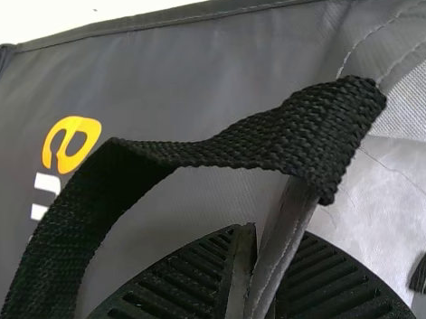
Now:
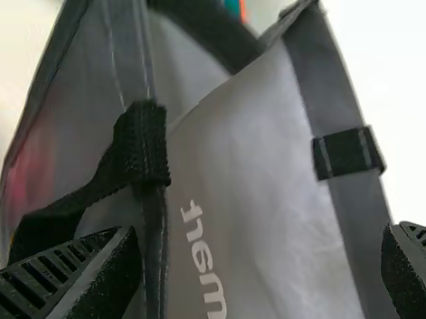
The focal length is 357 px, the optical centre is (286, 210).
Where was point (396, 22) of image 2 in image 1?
out of view
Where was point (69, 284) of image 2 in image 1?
on the gripper
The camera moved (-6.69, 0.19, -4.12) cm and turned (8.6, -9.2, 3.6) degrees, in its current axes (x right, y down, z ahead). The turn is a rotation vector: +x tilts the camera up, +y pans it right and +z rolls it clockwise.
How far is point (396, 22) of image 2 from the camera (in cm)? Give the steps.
Match in image 1: out of view, so can't triangulate
Estimated depth ≈ 56.7 cm
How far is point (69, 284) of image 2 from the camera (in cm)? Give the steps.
Match in image 1: it moves with the camera, so can't triangulate
Estimated depth ≈ 8.2 cm
